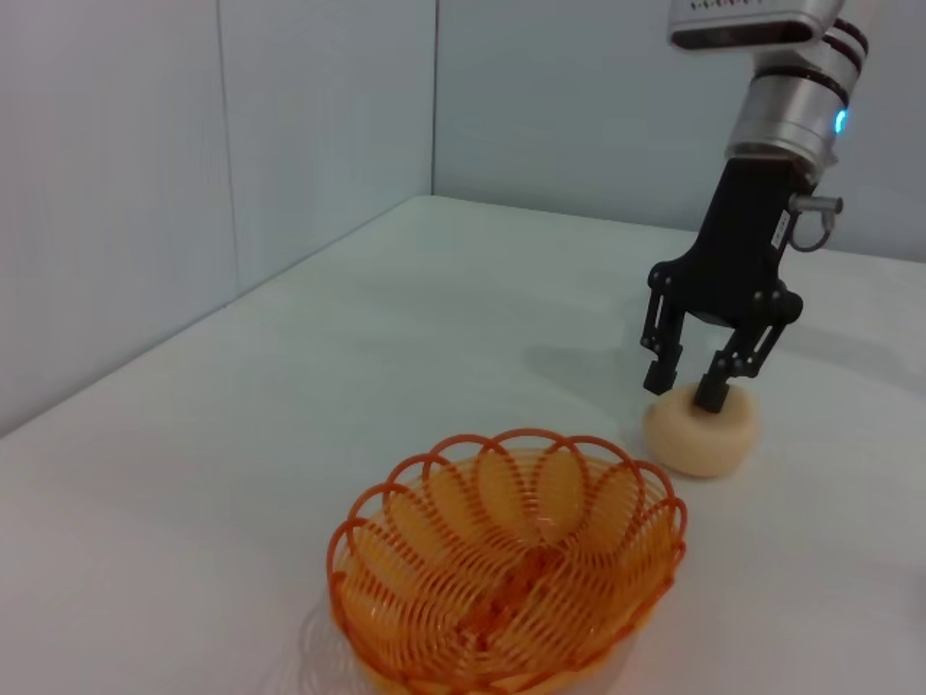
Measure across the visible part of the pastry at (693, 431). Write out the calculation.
Physical size ≈ 6.3 cm
Endpoints: (643, 431), (758, 431)
Size in the image = 758 − 643 = 115 px
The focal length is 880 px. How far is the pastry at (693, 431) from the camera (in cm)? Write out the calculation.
Distance from the camera = focal length × physical size ÷ size in the image = 880 × 6.3 ÷ 115 = 48.2 cm
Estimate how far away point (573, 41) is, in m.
0.884
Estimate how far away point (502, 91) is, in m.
0.928
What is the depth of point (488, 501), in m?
0.432
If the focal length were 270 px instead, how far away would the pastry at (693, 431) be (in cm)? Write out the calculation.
Distance from the camera = focal length × physical size ÷ size in the image = 270 × 6.3 ÷ 115 = 14.8 cm
